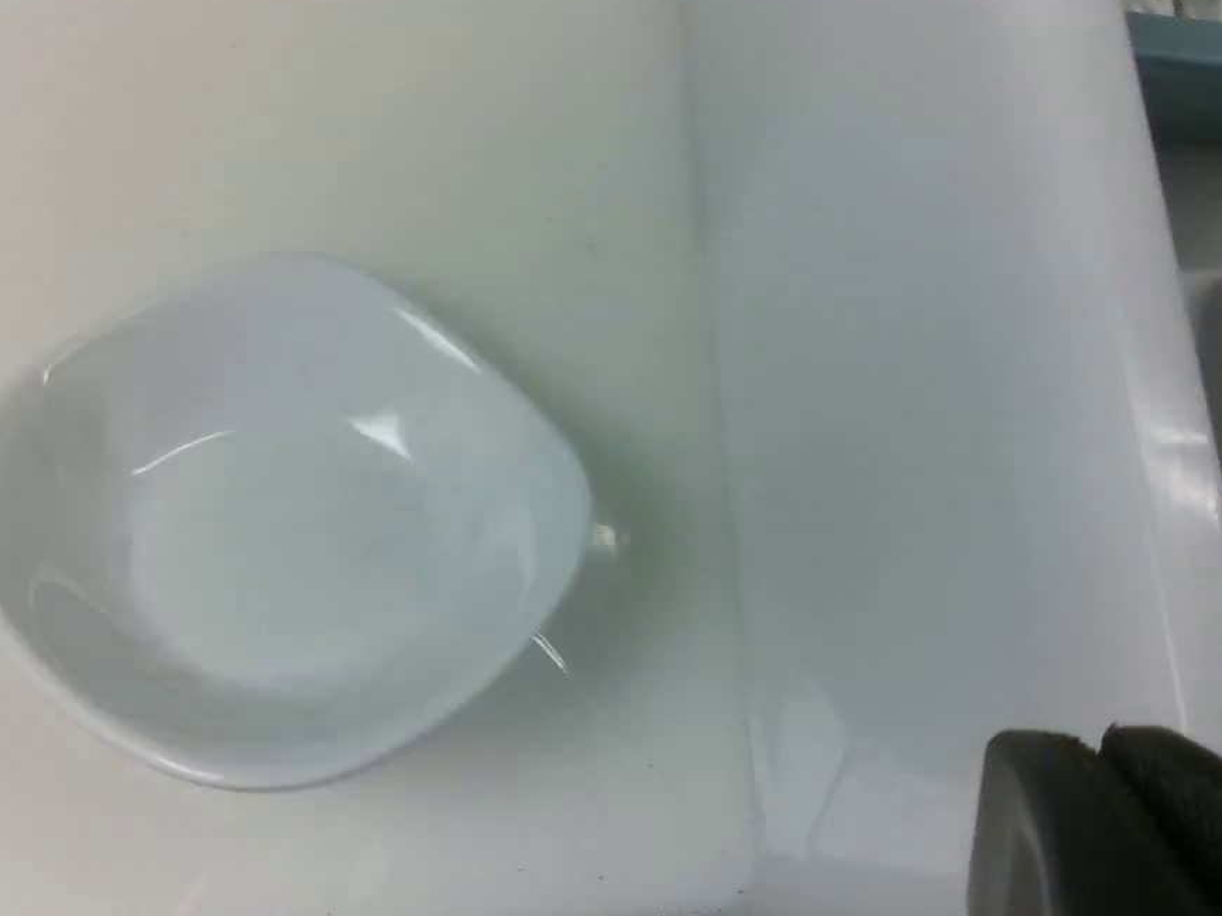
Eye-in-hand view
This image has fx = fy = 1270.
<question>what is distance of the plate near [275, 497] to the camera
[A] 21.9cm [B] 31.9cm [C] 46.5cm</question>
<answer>[B]</answer>
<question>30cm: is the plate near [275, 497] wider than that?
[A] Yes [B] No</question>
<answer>[B]</answer>
